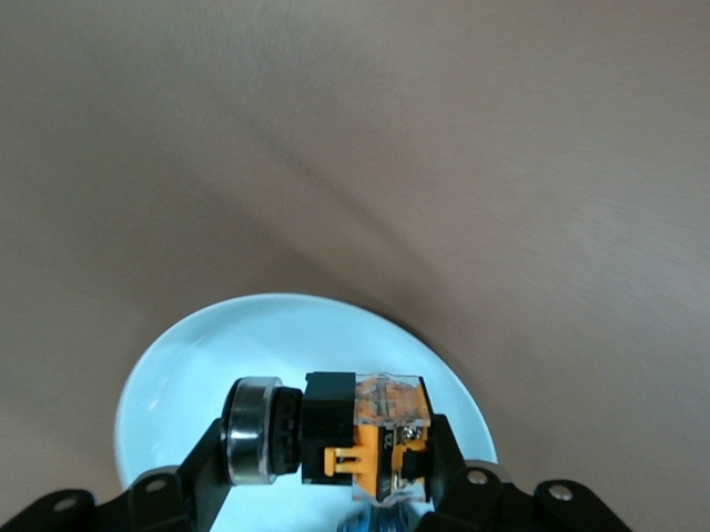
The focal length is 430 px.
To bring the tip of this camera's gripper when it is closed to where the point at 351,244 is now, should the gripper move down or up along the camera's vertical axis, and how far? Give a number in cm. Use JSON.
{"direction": "up", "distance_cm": 7.4}

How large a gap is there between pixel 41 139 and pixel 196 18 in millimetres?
93

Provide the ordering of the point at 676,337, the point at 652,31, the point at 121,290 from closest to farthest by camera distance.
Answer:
the point at 652,31
the point at 676,337
the point at 121,290

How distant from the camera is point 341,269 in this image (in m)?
0.19

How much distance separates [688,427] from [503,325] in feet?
0.31

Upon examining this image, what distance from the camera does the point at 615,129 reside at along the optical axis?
0.16 meters

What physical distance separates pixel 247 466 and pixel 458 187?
0.424 feet

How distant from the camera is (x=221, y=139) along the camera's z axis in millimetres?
185

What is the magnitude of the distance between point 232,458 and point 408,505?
0.12 metres

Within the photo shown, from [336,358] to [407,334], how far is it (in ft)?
0.13

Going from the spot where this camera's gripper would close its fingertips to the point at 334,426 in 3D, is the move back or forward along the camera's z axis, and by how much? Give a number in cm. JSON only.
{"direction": "back", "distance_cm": 3.1}

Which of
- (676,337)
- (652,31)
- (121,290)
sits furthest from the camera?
(121,290)

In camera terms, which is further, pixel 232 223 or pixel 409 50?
pixel 232 223

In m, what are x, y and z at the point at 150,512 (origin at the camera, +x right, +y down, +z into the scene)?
(-0.048, 0.056, 0.098)

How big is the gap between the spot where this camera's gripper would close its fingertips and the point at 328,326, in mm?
50

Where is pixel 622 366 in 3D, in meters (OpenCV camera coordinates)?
(0.115, 0.042, 0.186)

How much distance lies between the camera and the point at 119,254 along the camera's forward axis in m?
0.20

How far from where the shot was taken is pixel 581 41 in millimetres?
157

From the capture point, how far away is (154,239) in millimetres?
200

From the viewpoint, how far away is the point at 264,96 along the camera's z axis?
0.583 feet

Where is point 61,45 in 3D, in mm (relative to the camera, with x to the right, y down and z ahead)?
(-128, -97, 184)

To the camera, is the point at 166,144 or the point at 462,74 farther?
the point at 166,144

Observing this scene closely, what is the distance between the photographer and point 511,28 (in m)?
0.16

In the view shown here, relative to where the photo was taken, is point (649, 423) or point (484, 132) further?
point (649, 423)

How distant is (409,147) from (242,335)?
11.5 centimetres

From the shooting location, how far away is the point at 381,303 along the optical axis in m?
0.19

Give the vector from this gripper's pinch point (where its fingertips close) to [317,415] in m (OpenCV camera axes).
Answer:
(-0.002, -0.017, -0.029)
